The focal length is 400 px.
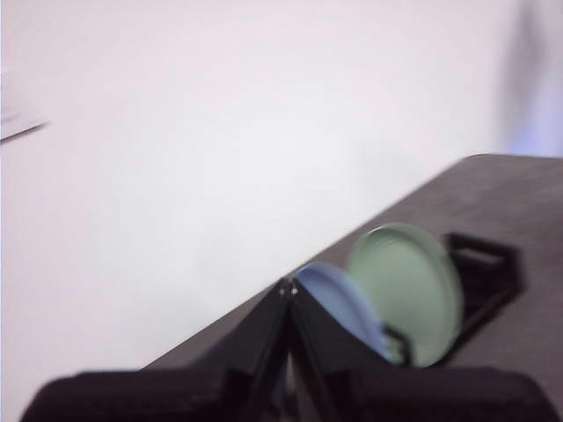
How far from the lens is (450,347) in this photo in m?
0.557

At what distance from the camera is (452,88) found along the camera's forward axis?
110.3 centimetres

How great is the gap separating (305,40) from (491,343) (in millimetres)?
655

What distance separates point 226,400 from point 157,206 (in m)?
0.713

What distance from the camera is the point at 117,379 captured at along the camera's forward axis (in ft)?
0.183

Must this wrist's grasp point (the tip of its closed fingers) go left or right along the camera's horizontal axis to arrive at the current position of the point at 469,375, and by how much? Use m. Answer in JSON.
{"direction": "right", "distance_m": 0.025}

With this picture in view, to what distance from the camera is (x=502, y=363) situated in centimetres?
51.5

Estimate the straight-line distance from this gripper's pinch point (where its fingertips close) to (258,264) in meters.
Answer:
0.732

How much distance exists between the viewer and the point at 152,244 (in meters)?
0.734

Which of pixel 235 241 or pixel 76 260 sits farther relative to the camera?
pixel 235 241

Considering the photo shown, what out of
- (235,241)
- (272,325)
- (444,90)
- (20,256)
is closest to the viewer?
(272,325)

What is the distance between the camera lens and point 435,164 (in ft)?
3.635

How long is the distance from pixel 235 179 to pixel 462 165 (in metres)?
0.642

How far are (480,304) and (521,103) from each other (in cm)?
98.2

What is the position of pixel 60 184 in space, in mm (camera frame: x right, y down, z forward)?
(-366, -44, 644)

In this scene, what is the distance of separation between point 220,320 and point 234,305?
4.3cm

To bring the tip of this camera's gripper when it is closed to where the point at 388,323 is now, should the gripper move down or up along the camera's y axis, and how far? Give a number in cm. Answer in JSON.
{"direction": "down", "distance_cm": 13.3}

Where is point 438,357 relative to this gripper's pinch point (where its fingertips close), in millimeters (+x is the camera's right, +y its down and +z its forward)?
(185, 153, 362)

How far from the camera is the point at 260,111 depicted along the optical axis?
80.4 cm

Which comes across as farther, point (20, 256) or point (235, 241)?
point (235, 241)

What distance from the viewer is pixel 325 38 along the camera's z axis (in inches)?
33.80

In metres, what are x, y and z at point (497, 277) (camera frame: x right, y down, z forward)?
(0.319, 0.101, 0.613)

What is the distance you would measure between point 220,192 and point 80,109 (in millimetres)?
275

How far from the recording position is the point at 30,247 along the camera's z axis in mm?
637

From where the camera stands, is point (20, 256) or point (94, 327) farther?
point (94, 327)

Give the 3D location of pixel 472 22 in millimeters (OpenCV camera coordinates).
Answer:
(513, -528, 1117)

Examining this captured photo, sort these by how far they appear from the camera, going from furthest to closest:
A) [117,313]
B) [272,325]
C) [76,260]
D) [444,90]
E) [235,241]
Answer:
1. [444,90]
2. [235,241]
3. [117,313]
4. [76,260]
5. [272,325]
